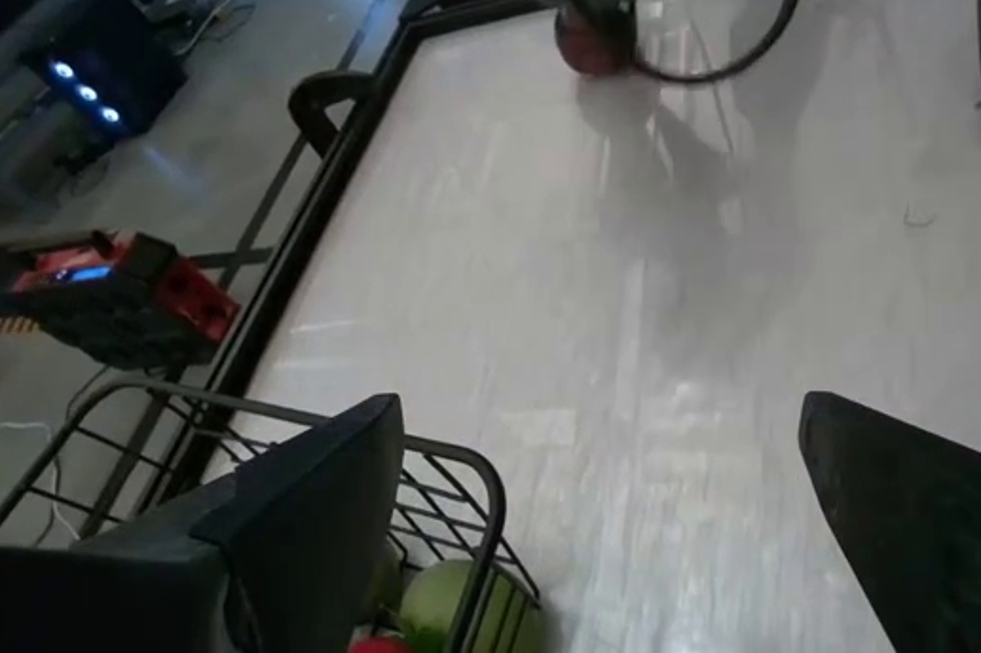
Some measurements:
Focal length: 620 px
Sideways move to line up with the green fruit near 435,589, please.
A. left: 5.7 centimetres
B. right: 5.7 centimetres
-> A.
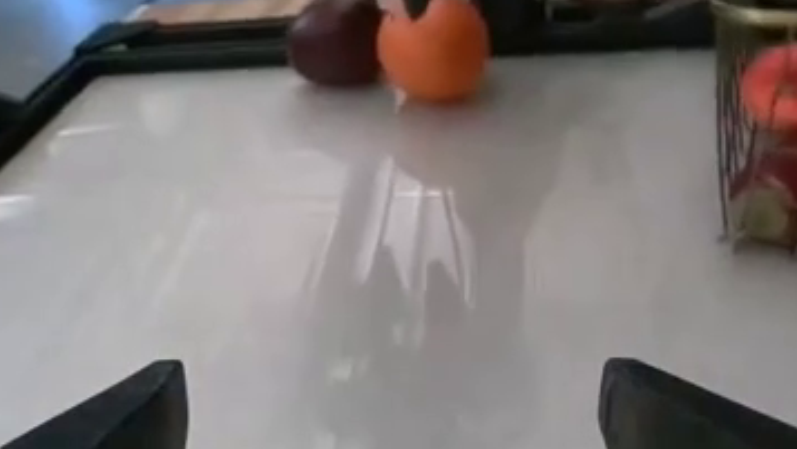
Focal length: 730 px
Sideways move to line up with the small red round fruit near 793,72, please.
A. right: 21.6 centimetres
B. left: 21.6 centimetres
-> A.
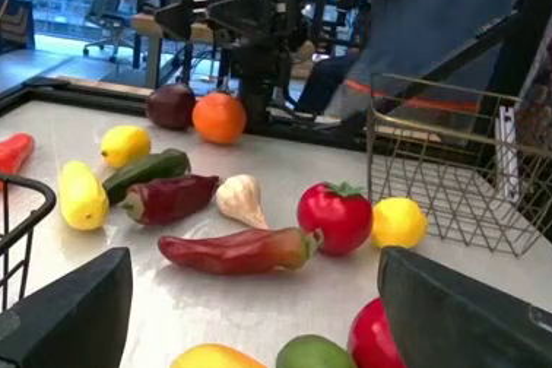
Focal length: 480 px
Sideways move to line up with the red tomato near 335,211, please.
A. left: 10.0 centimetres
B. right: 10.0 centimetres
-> B.
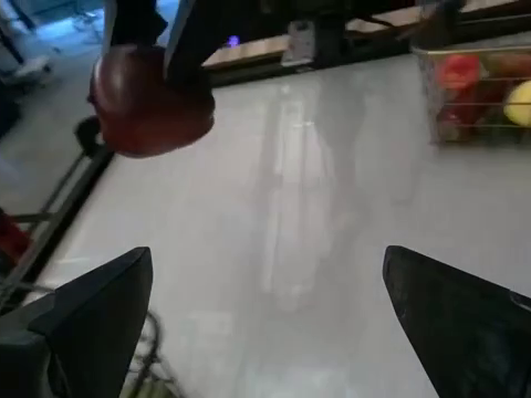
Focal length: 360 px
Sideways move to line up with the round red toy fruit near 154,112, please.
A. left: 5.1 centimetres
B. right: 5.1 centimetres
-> A.
